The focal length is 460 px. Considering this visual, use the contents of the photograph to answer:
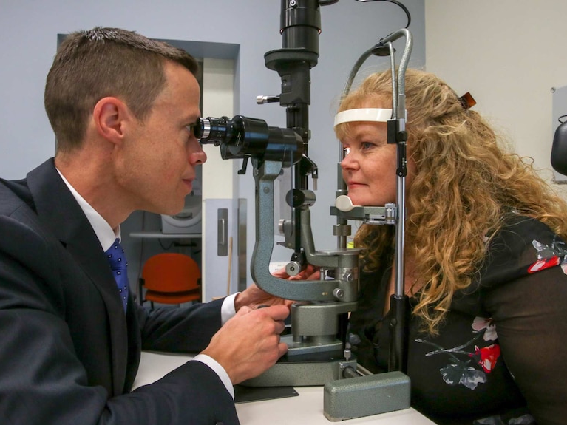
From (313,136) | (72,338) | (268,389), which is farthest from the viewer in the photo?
(313,136)

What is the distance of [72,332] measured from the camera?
33.7 inches

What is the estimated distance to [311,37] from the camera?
48.3 inches

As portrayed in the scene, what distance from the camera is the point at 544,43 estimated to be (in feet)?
6.98

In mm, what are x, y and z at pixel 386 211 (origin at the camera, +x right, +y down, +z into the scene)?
(237, -3, 1050)

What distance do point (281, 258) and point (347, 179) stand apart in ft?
5.11

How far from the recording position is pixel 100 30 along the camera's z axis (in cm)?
108

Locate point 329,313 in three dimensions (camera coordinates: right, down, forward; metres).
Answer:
(0.11, 0.24, 1.09)

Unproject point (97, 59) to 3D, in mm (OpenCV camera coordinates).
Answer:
(-416, -343, 1021)

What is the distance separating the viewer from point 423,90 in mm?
1201

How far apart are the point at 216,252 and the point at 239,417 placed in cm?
229

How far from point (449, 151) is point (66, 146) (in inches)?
36.4

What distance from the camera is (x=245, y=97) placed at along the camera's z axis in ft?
9.39

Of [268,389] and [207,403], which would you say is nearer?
[207,403]

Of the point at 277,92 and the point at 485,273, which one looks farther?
the point at 277,92

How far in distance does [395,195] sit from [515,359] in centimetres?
45

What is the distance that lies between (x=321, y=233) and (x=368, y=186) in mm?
1741

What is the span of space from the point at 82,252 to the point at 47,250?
4.9 inches

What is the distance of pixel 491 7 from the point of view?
8.17 feet

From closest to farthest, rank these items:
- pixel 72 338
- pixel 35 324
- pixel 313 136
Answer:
pixel 35 324 → pixel 72 338 → pixel 313 136

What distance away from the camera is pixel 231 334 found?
965mm

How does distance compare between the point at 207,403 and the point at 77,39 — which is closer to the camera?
the point at 207,403

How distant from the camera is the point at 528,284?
934 mm
